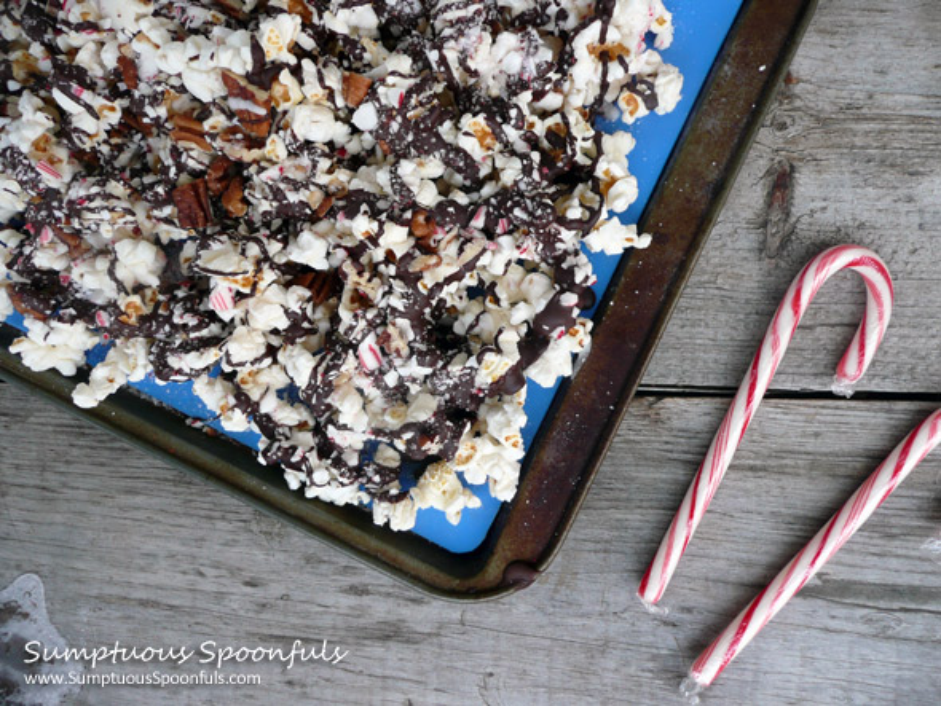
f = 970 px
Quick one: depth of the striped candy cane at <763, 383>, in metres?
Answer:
0.320 metres
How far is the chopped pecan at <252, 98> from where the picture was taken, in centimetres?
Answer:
28.2 centimetres
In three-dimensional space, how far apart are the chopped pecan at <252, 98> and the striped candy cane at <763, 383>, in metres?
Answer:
0.185 metres
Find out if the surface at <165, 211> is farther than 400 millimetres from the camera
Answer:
no
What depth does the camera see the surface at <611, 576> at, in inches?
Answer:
14.1 inches
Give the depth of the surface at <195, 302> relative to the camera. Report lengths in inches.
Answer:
12.1 inches
